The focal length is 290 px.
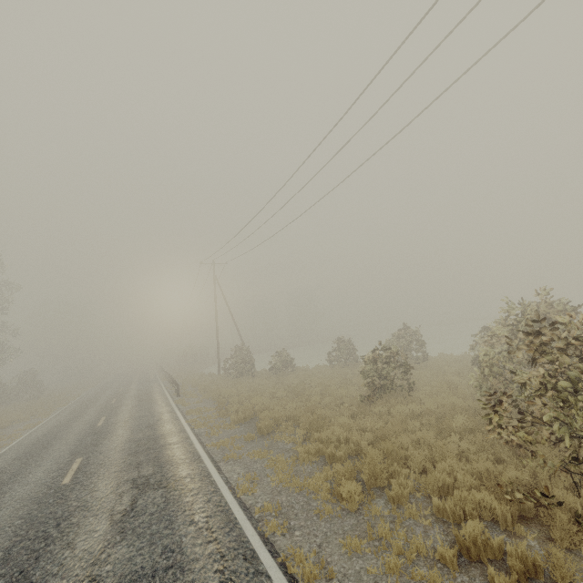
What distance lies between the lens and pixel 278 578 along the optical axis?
4137mm

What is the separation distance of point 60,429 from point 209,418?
831cm

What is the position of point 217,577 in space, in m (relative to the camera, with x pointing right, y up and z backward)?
(-1.08, -4.17, -4.25)

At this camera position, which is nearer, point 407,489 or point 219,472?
point 407,489

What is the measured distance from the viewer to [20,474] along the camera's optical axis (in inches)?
374

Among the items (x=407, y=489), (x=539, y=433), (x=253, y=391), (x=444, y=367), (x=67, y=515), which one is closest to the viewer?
(x=539, y=433)

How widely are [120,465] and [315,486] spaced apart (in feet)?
20.7

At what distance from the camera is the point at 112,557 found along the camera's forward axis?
4902 millimetres

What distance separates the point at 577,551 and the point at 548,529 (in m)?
0.37

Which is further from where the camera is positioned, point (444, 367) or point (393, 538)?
point (444, 367)

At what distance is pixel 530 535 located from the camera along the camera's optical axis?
4547 mm

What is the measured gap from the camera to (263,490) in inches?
269

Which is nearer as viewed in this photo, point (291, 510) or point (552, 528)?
point (552, 528)

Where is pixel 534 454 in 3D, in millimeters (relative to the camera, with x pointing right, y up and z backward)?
(5068, -3395, -6086)

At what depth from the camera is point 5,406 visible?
28797mm

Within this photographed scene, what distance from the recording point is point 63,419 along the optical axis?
59.0 feet

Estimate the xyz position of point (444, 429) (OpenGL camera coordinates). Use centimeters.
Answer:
(425, -382, -806)

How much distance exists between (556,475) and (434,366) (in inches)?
472

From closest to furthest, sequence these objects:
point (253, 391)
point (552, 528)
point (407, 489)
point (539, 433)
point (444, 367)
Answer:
point (552, 528), point (539, 433), point (407, 489), point (444, 367), point (253, 391)

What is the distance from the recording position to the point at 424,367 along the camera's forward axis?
17.6 metres

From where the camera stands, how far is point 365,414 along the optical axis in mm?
10883
